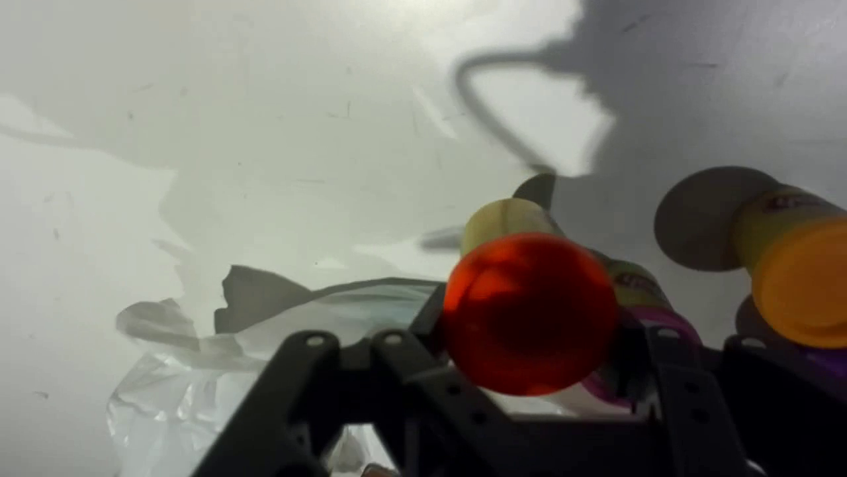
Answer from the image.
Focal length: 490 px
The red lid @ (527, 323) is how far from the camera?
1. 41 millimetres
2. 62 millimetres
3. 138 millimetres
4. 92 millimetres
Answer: 3
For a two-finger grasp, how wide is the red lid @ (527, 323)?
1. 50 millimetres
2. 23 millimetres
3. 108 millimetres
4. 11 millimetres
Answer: 1
